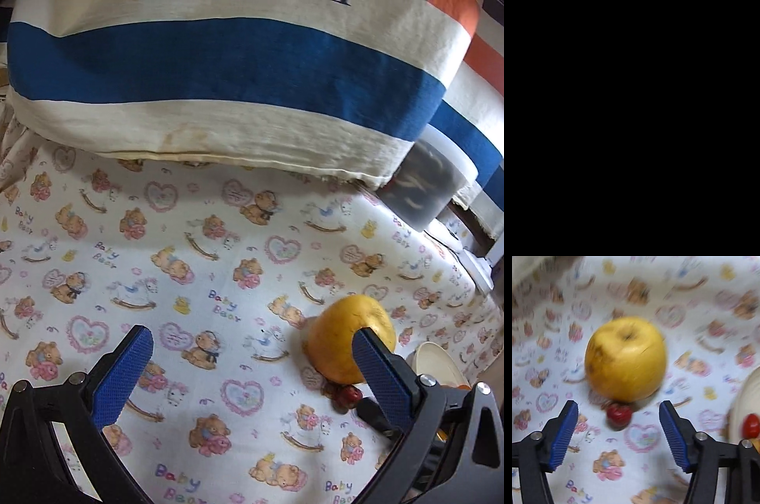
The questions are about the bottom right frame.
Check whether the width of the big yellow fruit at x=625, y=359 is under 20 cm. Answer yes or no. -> yes
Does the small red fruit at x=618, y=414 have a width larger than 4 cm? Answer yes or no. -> no
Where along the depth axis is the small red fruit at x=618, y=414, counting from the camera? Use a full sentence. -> In this image, the depth of the small red fruit at x=618, y=414 is roughly 15.3 cm.
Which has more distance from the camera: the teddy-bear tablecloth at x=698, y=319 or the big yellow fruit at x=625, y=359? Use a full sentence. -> Depth comparison of the big yellow fruit at x=625, y=359 and the teddy-bear tablecloth at x=698, y=319: the farther is the teddy-bear tablecloth.
